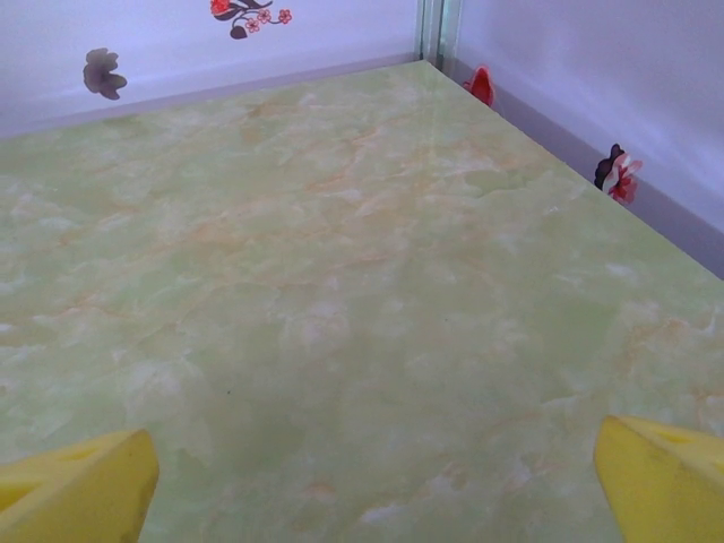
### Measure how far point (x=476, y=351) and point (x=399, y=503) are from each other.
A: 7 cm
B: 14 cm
A

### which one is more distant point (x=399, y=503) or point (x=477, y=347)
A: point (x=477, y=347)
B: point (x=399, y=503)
A

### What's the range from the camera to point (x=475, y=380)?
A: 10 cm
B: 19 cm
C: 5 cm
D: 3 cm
B

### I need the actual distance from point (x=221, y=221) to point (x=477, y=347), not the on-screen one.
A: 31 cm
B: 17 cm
B

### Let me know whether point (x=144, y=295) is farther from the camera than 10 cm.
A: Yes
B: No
A

